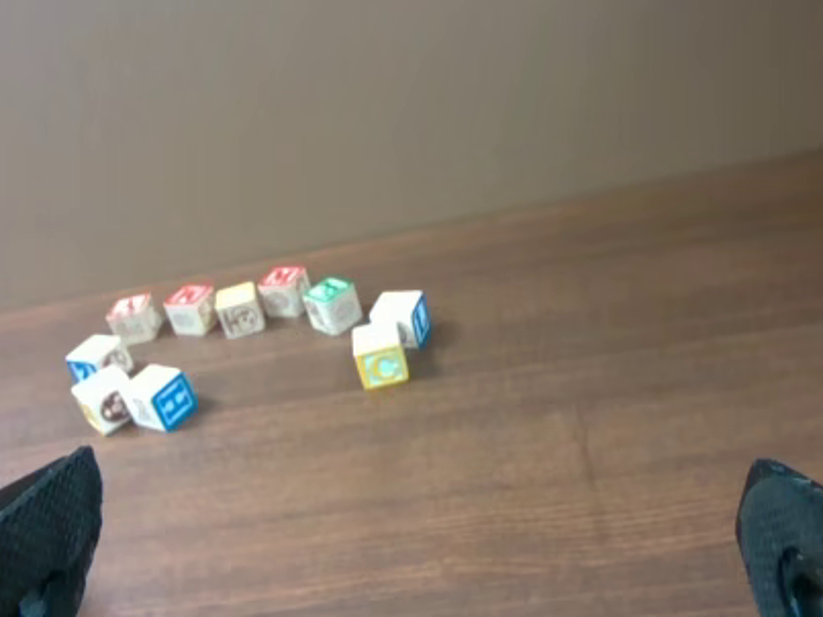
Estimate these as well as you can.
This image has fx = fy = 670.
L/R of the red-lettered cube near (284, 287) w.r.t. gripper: left
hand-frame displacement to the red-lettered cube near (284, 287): left by 11.0 cm, down by 17.5 cm, forward by 39.3 cm
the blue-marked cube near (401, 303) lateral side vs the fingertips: left
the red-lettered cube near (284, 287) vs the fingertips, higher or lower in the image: higher
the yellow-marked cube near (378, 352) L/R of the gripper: left
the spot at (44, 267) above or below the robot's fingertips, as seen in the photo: above
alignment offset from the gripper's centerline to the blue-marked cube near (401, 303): left by 1.5 cm, down by 15.5 cm
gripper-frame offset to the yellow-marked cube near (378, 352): left by 2.8 cm, down by 16.3 cm, forward by 28.2 cm
